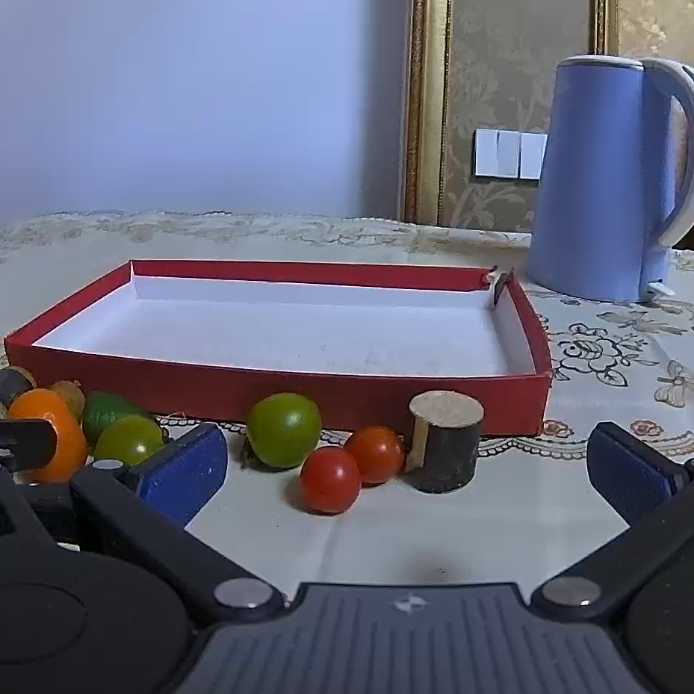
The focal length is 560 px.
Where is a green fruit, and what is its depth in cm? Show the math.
Position in the image: (284, 429)
Endpoints: (284, 393), (284, 468)
Size in the image = 468 − 393 = 75 px
Real size ≈ 3.4 cm
Depth = focal length × real size ÷ size in the image = 560 × 3.4 ÷ 75 = 25.4 cm
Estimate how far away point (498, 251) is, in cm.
68.6
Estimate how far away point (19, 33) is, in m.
0.942
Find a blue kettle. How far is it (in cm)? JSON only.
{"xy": [611, 216], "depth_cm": 49.5}
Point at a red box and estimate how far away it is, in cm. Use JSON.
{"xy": [180, 338], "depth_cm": 37.9}
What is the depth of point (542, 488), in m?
0.242
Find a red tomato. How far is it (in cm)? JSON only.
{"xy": [329, 476], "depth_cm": 21.7}
